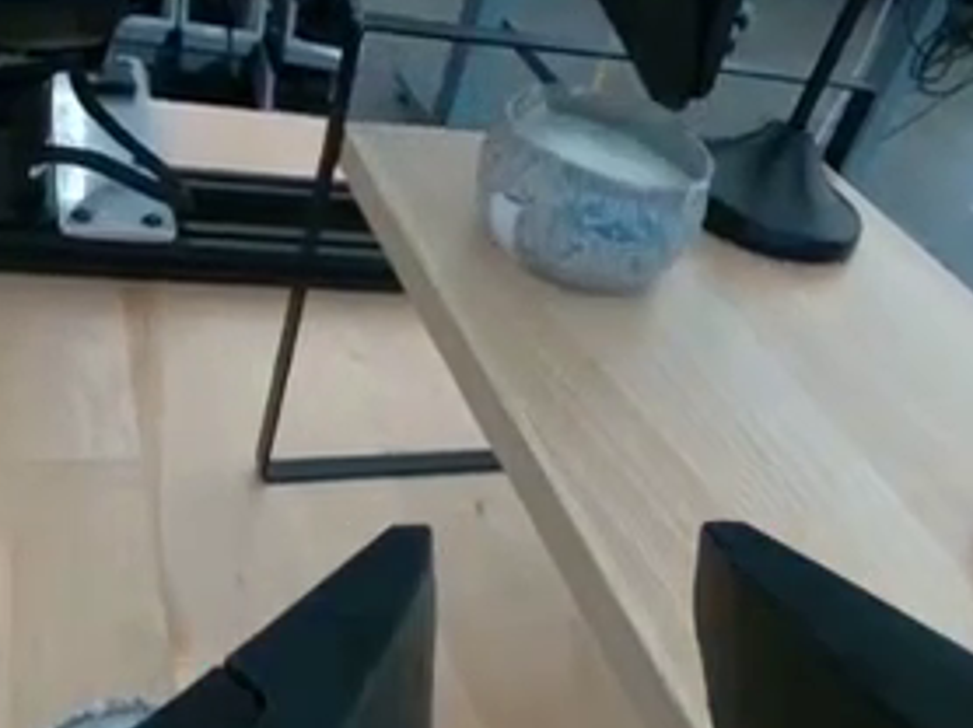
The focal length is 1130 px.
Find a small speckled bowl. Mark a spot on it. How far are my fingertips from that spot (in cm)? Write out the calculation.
Where the fingertips would meet: pixel (563, 567), depth ≈ 10.9 cm
Small speckled bowl: pixel (593, 222), depth ≈ 28.5 cm
Ahead = object depth - fingertip depth = 28.5 - 10.9 = 17.6 cm
Right of the fingertips ≈ 2.4 cm
Down from the fingertips ≈ -5.7 cm
Total distance = √(ahead² + right² + down²) = √(17.6² + 2.4² + (-5.7)²) = 18.7 cm
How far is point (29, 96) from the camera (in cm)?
46.0
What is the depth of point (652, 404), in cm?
27.0
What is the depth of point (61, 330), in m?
0.466
